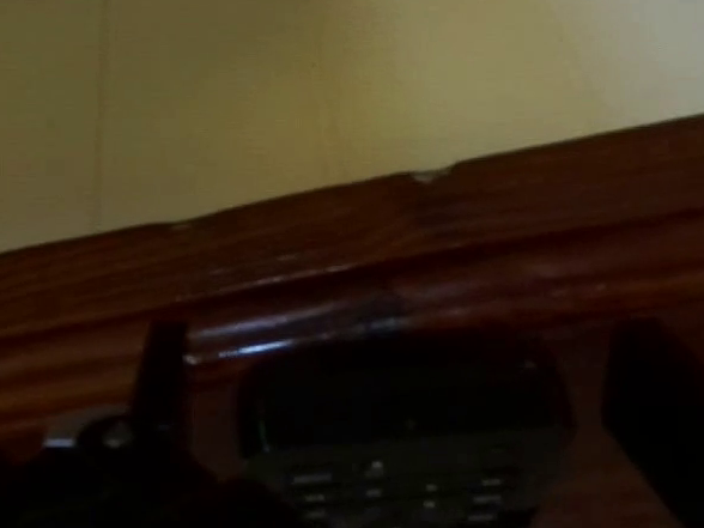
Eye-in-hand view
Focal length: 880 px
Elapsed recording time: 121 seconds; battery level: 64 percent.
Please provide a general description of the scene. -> The photo is dim and shows a reddish-brown wooden surface with a worn edge running diagonally beneath a plain yellowish area. A dark device with a display-like panel and small buttons is in the lower part of the view. Dark gripper parts are visible on either side of it.
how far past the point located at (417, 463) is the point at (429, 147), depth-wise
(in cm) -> 13.5 cm
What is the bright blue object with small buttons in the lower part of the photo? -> The object with buttons is dark, not bright blue.
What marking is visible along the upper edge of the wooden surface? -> The edge has a small, pale chip in it.
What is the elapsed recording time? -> 121 seconds.
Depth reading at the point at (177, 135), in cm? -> 31.9 cm
